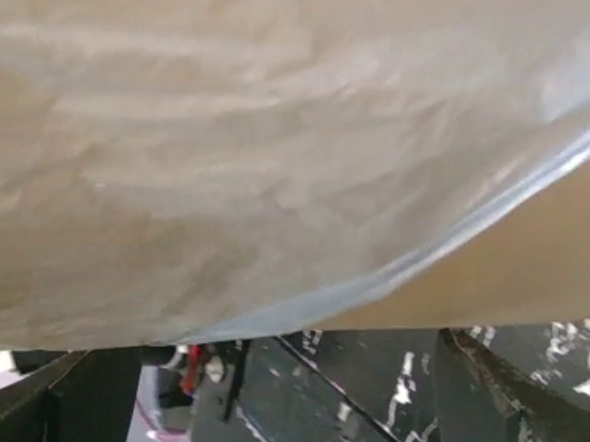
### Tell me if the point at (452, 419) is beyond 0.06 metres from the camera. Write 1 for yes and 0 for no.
1

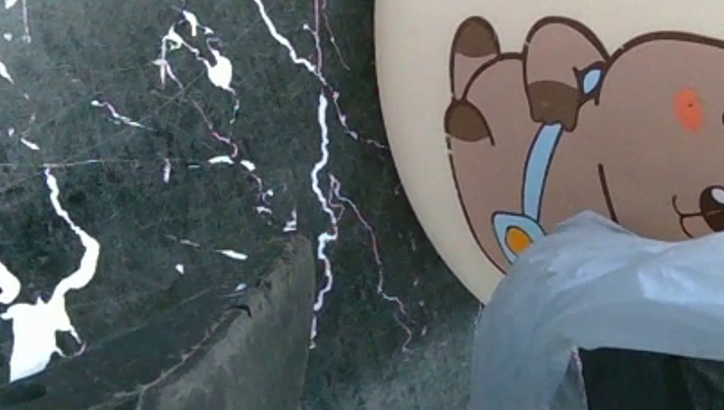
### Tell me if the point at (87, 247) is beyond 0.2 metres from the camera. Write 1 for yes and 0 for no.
0

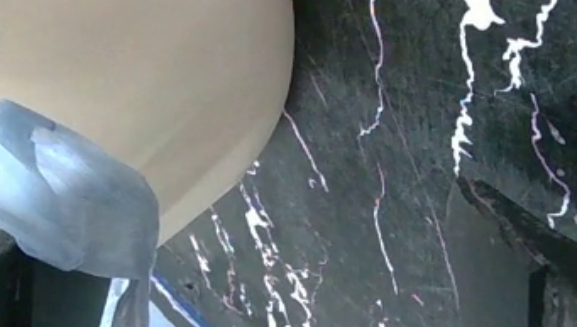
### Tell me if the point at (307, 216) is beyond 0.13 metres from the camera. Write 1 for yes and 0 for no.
1

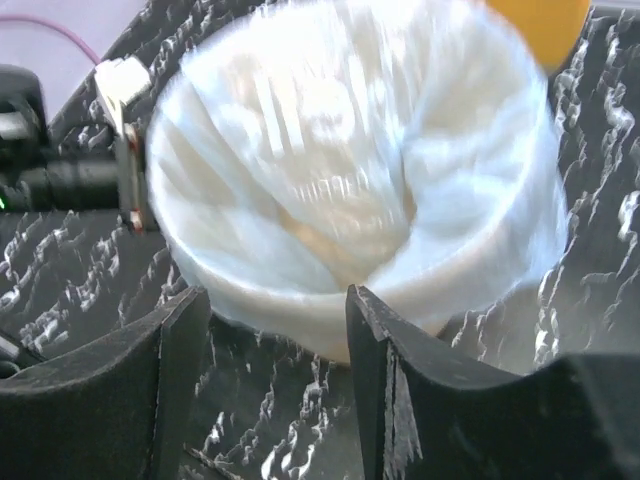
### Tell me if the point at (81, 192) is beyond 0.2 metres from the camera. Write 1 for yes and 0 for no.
1

